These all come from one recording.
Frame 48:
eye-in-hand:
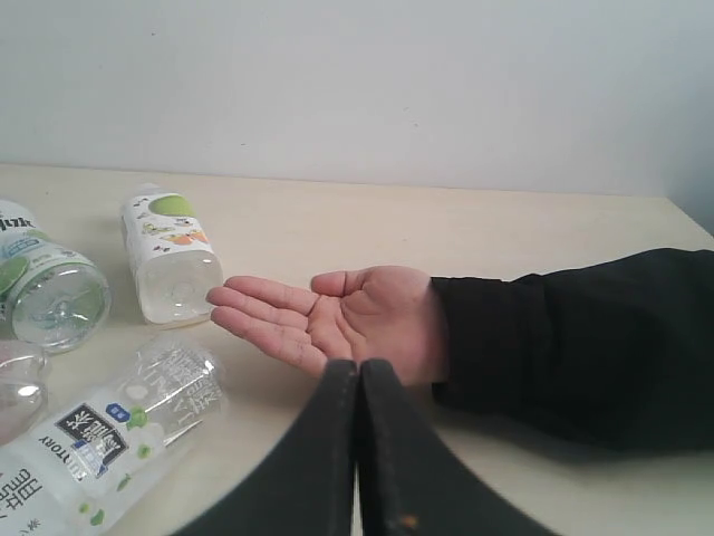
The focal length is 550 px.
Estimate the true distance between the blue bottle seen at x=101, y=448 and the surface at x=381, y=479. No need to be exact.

238 mm

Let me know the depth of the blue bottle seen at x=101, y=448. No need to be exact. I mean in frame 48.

266 mm

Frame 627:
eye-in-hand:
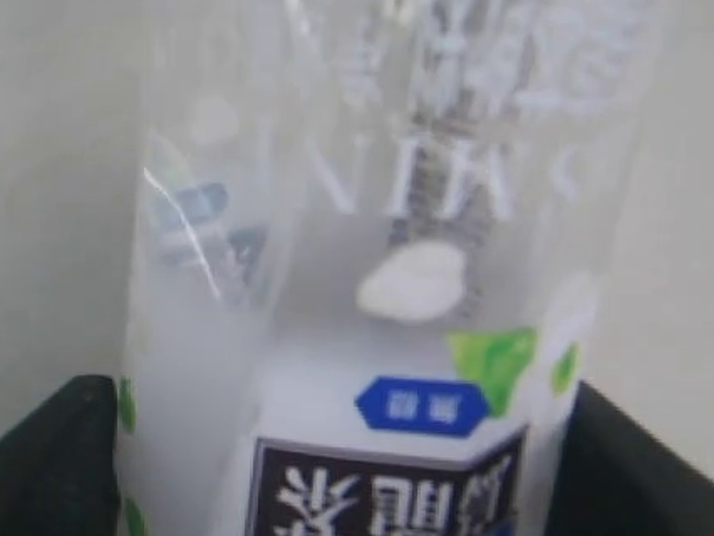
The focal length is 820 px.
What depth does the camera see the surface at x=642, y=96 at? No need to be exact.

133 mm

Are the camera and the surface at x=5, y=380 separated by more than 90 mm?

yes

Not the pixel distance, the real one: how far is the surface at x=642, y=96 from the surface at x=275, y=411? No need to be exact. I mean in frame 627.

86 mm

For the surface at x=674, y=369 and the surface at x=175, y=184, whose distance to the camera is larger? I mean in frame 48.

the surface at x=175, y=184

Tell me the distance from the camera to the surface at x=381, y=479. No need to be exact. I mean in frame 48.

74 mm

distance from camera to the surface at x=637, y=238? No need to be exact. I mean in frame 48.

612 mm

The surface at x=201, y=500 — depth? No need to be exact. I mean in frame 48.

309 mm

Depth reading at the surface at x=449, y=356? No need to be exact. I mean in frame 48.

319 mm

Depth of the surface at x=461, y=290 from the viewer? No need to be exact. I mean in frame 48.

332 mm

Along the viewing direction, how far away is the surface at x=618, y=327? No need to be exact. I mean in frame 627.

155 mm

